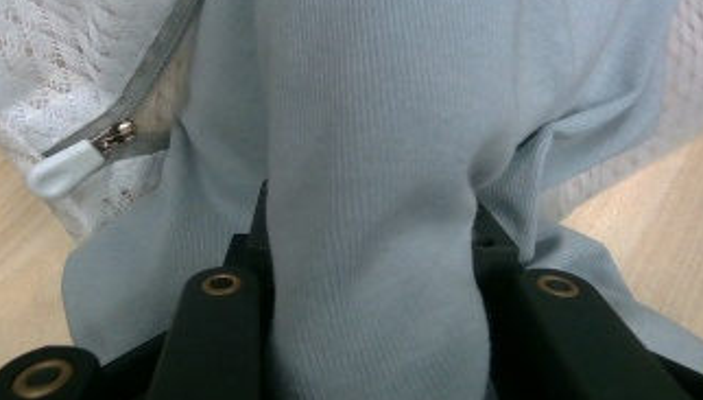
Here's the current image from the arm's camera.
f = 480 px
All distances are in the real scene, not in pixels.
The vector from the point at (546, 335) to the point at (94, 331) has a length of 4.0 in.
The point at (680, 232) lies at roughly 6.5 in from the camera.
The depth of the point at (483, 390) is 2.6 in.
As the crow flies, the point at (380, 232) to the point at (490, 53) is 1.4 in.
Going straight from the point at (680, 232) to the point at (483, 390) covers 5.4 in.
